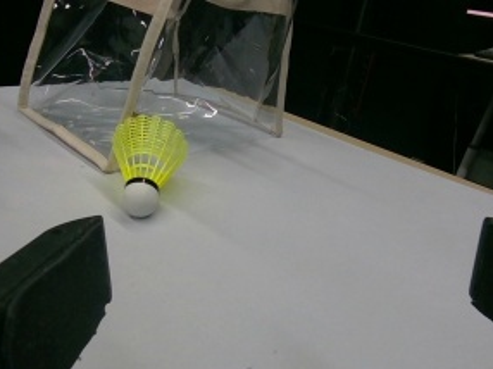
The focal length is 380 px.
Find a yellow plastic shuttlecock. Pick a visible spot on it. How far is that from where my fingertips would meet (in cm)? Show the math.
Where the fingertips would meet: at (287, 228), depth: about 11.2 cm
Yellow plastic shuttlecock: at (150, 143), depth: about 30.3 cm
Ahead = object depth - fingertip depth = 30.3 - 11.2 = 19.1 cm
Right of the fingertips: about -9.5 cm
Down from the fingertips: about -5.7 cm
Distance = sqrt(ahead^2 + right^2 + down^2) = sqrt(19.1^2 + (-9.5)^2 + (-5.7)^2) = 22.1 cm
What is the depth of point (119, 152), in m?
0.310
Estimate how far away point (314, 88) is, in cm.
202.7
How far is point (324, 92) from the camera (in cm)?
201.3
